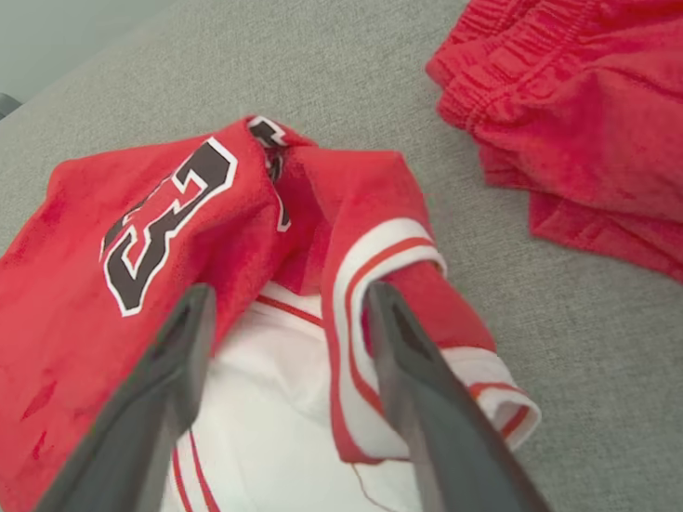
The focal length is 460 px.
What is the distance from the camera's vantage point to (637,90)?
0.412ft

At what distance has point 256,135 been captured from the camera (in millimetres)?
161

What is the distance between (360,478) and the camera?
0.160 metres

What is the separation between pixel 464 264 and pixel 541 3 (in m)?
0.090

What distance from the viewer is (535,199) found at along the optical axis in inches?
6.84

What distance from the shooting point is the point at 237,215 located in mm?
156

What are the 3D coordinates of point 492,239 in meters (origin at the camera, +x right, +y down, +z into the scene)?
(0.055, -0.006, 0.178)

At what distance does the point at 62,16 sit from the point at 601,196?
0.696m

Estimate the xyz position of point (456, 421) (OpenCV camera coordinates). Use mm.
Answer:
(17, 25, 73)

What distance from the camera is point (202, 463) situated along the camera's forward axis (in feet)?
0.580

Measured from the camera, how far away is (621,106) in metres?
0.127

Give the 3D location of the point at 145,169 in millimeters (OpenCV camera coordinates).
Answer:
(-100, -44, 223)

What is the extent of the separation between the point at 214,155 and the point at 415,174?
8.2 cm

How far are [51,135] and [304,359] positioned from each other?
0.258 metres

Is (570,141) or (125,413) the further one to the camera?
(570,141)

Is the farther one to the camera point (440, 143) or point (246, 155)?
point (440, 143)

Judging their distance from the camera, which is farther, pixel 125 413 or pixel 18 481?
pixel 18 481

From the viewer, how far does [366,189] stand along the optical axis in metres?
0.138

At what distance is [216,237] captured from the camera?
16.1cm

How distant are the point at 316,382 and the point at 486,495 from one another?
0.354 feet

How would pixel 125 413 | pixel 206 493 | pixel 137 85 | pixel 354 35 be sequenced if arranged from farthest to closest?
pixel 137 85
pixel 354 35
pixel 206 493
pixel 125 413

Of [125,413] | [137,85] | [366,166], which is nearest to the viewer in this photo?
[125,413]

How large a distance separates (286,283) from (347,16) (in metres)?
0.140
